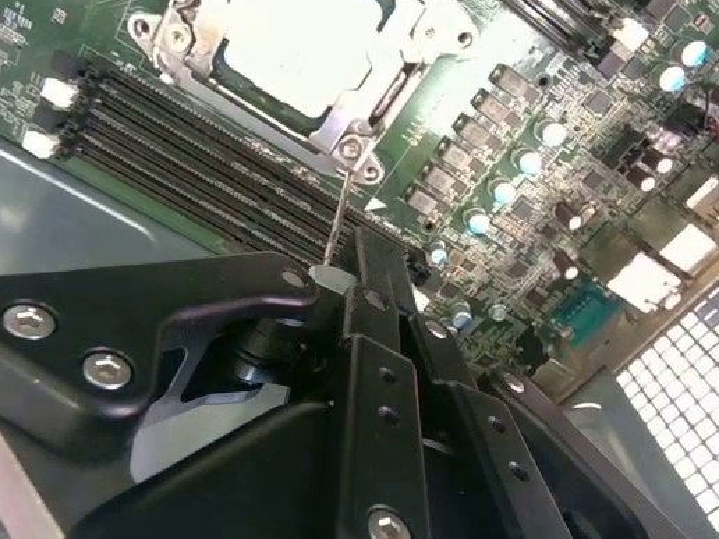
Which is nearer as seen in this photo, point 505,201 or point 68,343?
point 68,343

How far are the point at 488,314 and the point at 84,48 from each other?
0.19 metres

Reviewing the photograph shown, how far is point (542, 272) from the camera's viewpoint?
9.38 inches

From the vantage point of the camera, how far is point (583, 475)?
0.10 meters

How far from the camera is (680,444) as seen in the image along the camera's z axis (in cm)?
18.1

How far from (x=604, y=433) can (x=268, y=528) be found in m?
0.18

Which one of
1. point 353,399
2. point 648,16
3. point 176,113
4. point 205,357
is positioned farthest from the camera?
point 176,113

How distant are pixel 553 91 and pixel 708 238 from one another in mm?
76

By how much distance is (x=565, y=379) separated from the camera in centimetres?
23.3

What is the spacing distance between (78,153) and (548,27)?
174 mm

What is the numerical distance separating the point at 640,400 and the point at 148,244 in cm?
19.4

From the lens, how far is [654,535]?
88mm

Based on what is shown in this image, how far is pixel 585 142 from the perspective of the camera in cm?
21.3

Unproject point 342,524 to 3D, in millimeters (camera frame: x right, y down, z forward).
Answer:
(-2, 28, 60)

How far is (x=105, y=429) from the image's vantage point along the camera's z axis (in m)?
0.07

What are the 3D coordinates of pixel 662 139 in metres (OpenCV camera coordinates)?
(0.112, -0.048, 0.211)

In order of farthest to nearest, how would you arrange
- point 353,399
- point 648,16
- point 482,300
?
point 482,300, point 648,16, point 353,399

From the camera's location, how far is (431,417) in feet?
0.34

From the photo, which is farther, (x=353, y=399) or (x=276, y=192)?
(x=276, y=192)

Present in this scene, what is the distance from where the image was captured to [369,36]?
18.6cm

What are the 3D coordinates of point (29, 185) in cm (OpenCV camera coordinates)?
(-12.4, -3.2, 20.2)

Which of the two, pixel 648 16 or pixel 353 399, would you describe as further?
pixel 648 16

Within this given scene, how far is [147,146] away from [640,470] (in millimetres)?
209
